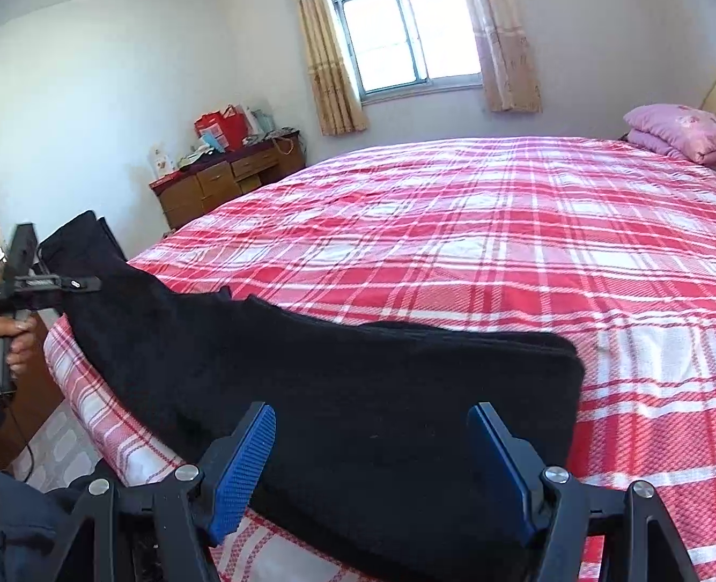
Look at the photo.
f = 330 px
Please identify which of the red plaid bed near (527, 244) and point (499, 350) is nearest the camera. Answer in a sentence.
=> That's point (499, 350).
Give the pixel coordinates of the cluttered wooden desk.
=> (227, 179)
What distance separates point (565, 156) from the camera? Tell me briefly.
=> 718 mm.
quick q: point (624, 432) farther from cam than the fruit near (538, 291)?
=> No fruit in view, so I can't say.
